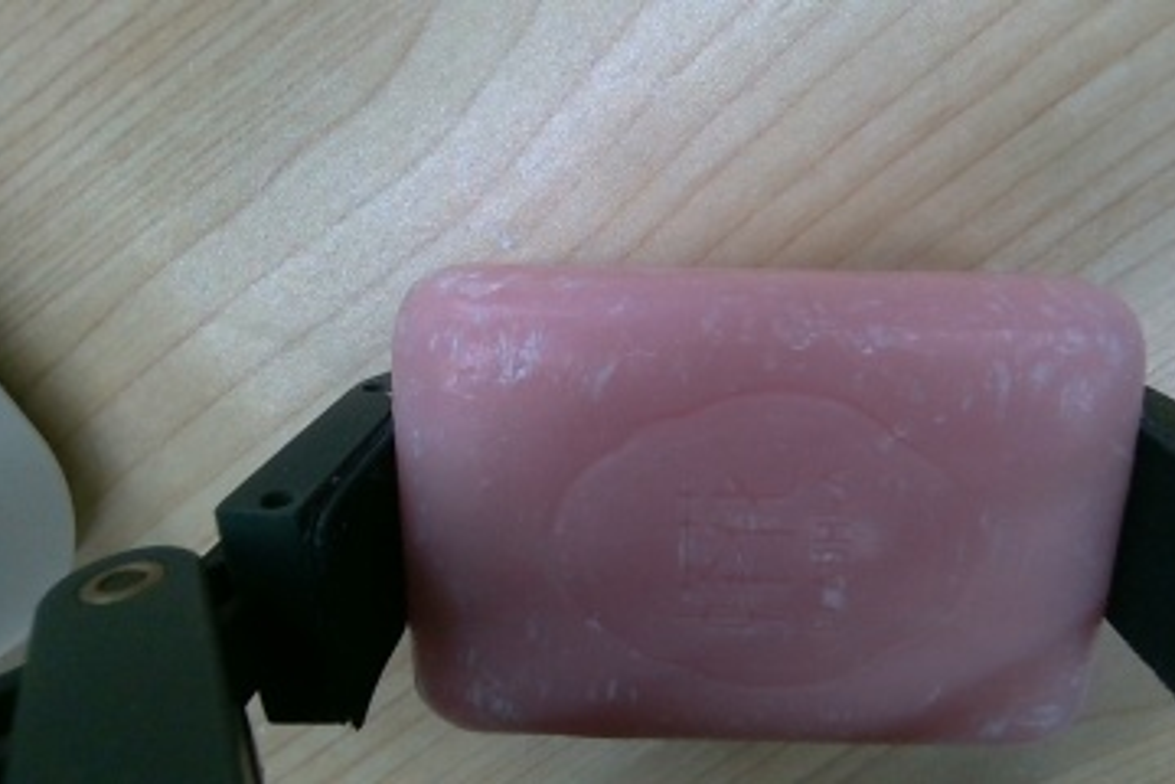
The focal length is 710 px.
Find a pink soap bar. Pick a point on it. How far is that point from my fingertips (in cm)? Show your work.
Where the fingertips would meet: at (729, 405), depth ≈ 11.2 cm
Pink soap bar: at (765, 478), depth ≈ 6.8 cm
Forward = object depth - fingertip depth = 6.8 - 11.2 = -4.4 cm
Right of the fingertips ≈ 0.0 cm
Down from the fingertips ≈ 0.6 cm
Distance = √(forward² + right² + down²) = √((-4.4)² + 0.0² + 0.6²) = 4.4 cm
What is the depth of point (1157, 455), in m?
0.072
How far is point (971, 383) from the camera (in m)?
0.066
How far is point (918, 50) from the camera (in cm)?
8.9
